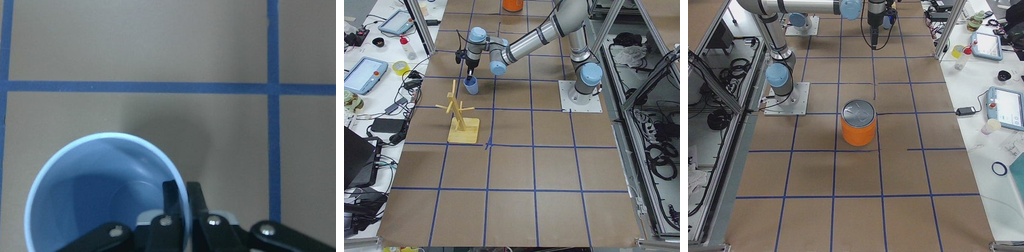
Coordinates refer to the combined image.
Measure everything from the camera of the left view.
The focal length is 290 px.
Give the straight-line distance between the pale blue cup @ <83, 194> and the tool tip. My estimate: 6.8 cm.
